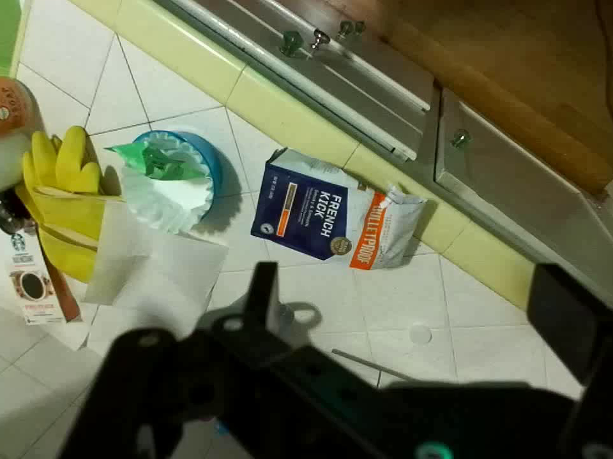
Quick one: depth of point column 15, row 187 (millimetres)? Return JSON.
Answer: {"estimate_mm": 649}
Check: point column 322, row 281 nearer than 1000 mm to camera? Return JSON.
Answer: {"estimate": true}
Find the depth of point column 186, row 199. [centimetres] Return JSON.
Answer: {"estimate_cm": 58.4}
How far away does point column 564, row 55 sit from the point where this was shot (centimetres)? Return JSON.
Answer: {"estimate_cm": 122.7}
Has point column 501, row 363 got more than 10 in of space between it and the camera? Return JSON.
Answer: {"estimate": true}
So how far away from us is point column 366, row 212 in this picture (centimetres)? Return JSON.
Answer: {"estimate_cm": 49.5}
